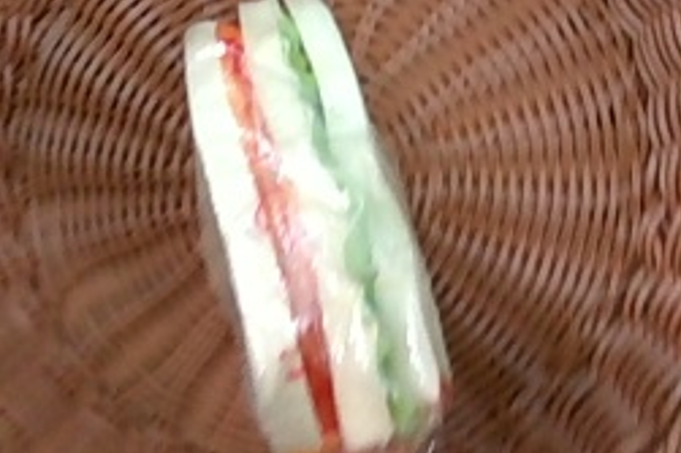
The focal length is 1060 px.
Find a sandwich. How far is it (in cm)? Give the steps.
Pixel: (324, 264)
Endpoints: (224, 256), (401, 214)
Size in the image = √((401 − 224)² + (256 − 214)²) = 182 px
Real size ≈ 4.9 cm
Distance from the camera = focal length × real size / size in the image = 1060 × 4.9 / 182 = 28.5 cm
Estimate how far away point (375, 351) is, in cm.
25.9
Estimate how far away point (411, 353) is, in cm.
26.0
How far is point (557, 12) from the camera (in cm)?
34.5
